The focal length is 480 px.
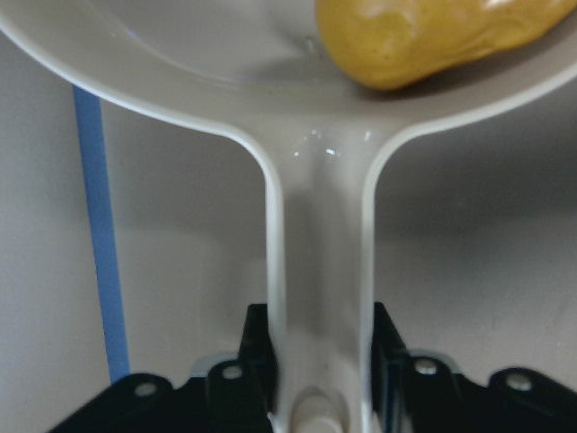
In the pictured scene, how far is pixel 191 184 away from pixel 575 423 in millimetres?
155

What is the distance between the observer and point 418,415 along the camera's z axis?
0.279 ft

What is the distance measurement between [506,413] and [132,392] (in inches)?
3.06

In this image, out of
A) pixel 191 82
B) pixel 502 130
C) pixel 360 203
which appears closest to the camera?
pixel 360 203

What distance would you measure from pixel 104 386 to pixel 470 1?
0.714 ft

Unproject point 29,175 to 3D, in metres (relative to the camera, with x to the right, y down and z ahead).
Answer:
(-0.107, -0.017, 0.197)

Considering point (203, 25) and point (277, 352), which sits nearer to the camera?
point (277, 352)

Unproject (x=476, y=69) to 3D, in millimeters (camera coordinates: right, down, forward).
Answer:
(57, -45, 147)

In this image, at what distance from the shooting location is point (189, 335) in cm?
22.2

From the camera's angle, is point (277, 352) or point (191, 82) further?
point (191, 82)

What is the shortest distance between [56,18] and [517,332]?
8.99 inches

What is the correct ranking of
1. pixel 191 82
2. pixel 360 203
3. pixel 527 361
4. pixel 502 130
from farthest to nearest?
1. pixel 527 361
2. pixel 502 130
3. pixel 191 82
4. pixel 360 203

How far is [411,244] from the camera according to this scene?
213mm

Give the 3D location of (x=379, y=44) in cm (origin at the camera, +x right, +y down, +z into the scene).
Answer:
(2.6, -5.0, 13.9)

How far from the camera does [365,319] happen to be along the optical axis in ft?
0.44

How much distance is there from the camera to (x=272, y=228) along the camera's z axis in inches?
5.21

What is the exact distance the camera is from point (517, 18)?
0.13 meters

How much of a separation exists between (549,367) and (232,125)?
0.666 feet

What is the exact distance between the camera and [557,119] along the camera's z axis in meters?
0.20

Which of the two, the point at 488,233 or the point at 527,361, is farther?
the point at 527,361

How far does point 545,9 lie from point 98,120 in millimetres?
160

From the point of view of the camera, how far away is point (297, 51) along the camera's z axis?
0.17 meters

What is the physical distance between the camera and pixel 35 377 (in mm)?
225
